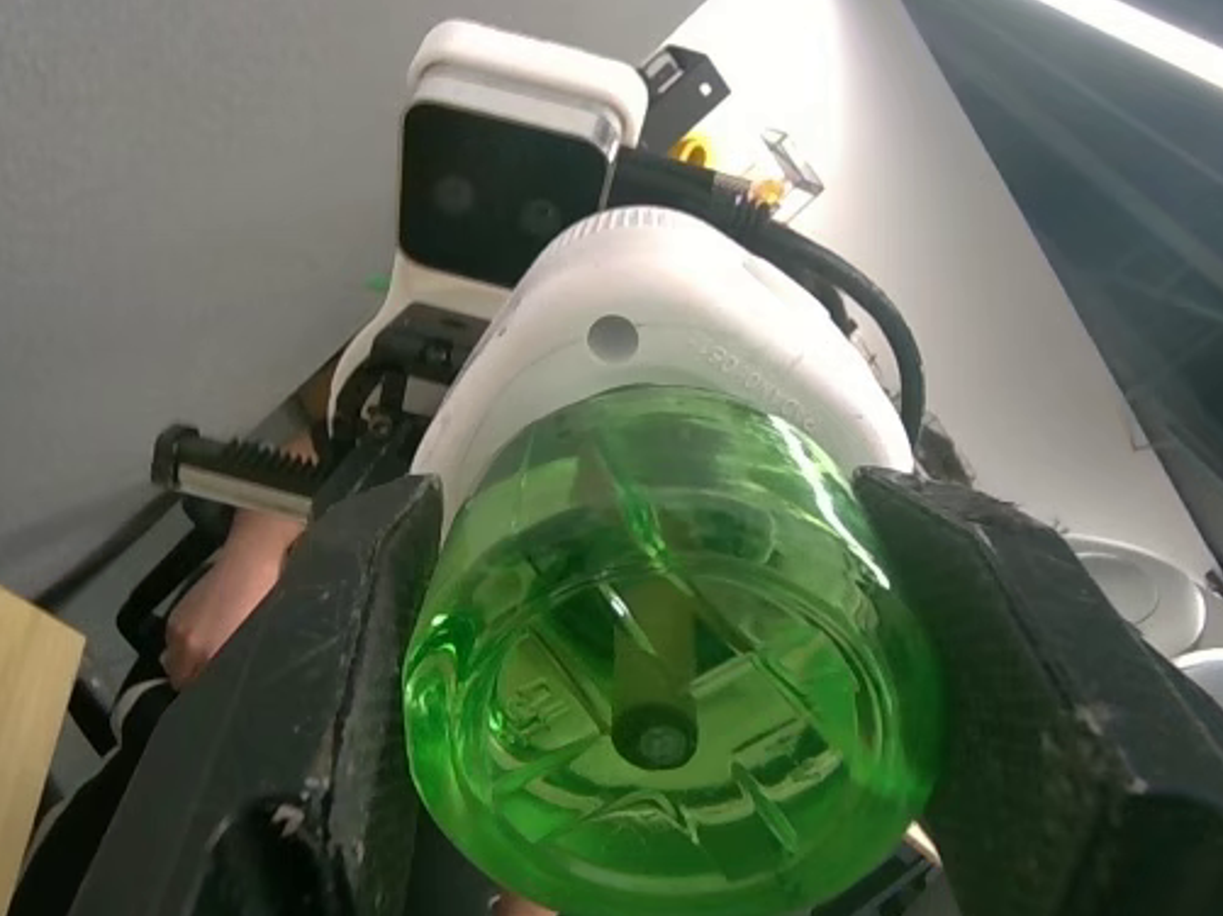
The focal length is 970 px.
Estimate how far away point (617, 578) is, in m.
0.078
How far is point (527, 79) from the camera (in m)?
0.190
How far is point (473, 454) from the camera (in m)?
0.112
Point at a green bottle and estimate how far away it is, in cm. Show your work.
Location: (671, 673)
Opposite edges: (420, 793), (881, 559)
Span in the image = √((881 - 420)² + (793 - 559)²) = 517 px
Actual span ≈ 4.4 cm
Distance from the camera = focal length × actual span / span in the image = 970 × 4.4 / 517 = 8.3 cm
